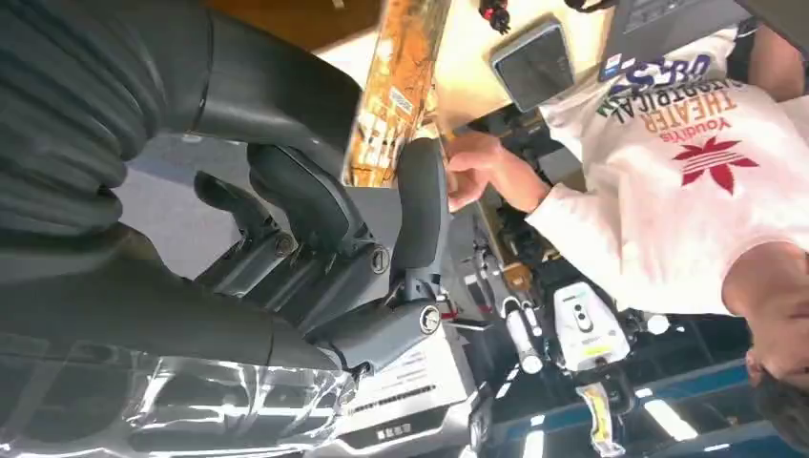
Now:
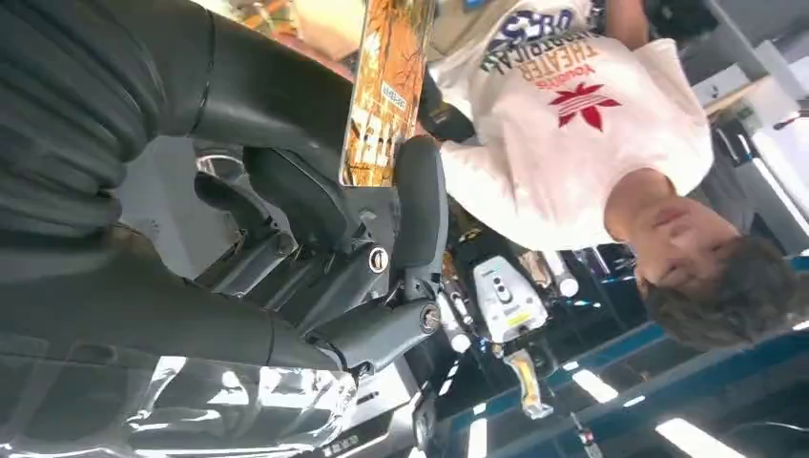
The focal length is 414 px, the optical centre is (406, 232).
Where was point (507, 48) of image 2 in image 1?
[630, 94]
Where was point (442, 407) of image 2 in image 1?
[498, 411]
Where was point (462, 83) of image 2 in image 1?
[575, 125]
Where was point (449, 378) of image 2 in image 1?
[508, 381]
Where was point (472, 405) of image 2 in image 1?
[530, 415]
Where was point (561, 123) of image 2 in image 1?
[684, 181]
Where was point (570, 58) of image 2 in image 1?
[702, 110]
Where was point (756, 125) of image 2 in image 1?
out of view
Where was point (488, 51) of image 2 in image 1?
[609, 96]
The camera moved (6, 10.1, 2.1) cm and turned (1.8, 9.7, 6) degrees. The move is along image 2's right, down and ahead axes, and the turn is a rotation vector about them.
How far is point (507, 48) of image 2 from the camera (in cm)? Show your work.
Same point in image 1: (630, 94)
Lens distortion: small
With the camera's turn undone = (630, 94) rotated by (-1.8, -9.7, -6) degrees = (531, 100)
Disparity in y = 100 − 48 = 52 px
Pixels from centre = 100 − 232 = -132 px
Depth = (focal length × move down − pixels from centre × move ahead) ÷ disparity = (414 × 10.1 − (-132) × 2.1) ÷ 52 = (4181.4 − (-277.2)) ÷ 52 = 4458.6 ÷ 52 = 85.7 cm
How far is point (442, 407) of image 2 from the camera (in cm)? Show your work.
Same point in image 1: (498, 411)
Lens distortion: small
With the camera's turn undone = (498, 411) rotated by (-1.8, -9.7, -6) degrees = (446, 415)
Disparity in y = 415 − 407 = 8 px, too small to triangulate
Depth ≈ 482.5 cm
